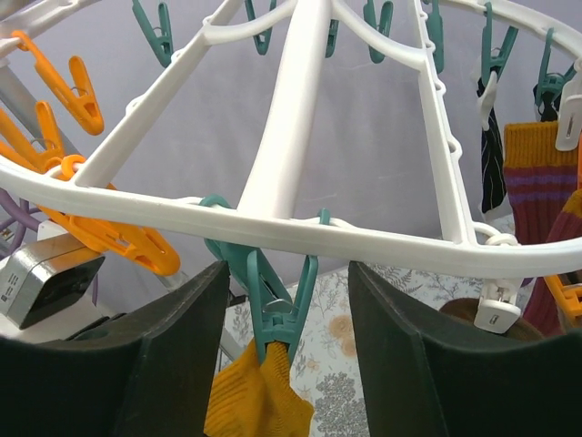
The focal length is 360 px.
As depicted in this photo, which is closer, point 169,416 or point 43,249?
point 169,416

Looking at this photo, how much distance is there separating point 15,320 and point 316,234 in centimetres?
17.0

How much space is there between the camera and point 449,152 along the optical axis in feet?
0.51

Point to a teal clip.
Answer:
[278,299]

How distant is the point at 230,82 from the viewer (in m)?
0.50

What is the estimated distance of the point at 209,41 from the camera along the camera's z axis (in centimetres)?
24.7

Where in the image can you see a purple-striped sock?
(536, 173)

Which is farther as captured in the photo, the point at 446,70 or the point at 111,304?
the point at 111,304

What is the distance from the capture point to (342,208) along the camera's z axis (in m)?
0.64

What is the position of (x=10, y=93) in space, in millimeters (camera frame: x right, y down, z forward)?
(-212, -97, 267)

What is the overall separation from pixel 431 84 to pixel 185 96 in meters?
0.41

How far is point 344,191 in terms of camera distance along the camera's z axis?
2.020ft

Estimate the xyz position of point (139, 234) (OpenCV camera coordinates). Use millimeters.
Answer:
(-77, 6, 180)

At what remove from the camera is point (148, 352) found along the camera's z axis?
0.07 meters

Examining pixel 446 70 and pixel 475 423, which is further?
pixel 446 70

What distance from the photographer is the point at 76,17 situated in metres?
0.45

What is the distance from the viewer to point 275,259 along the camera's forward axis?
69.8 centimetres

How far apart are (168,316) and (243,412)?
4.00 inches

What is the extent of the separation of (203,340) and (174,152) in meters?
0.51
